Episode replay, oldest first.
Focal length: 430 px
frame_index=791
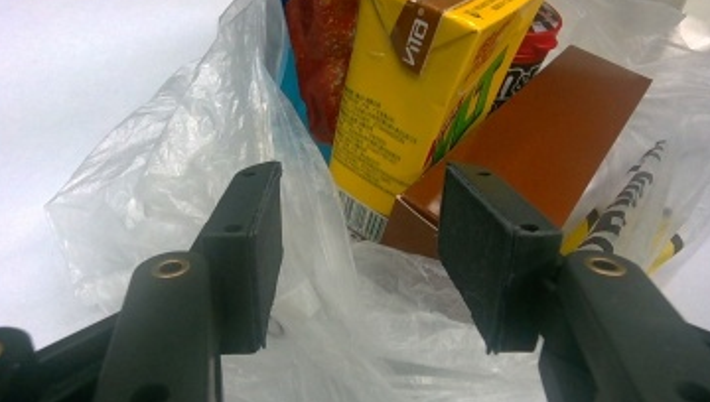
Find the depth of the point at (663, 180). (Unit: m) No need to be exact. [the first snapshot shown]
0.21 m.

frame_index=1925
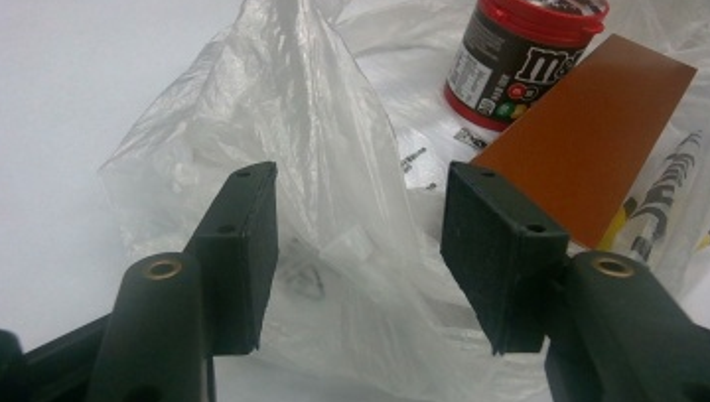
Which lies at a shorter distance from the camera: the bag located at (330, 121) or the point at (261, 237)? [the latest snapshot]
The point at (261, 237).

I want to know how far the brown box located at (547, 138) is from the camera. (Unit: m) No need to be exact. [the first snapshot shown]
0.19 m.

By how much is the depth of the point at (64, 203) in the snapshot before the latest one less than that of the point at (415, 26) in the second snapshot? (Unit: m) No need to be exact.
0.15 m.

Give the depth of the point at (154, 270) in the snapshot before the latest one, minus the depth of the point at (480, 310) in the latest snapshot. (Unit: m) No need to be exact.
-0.02 m.

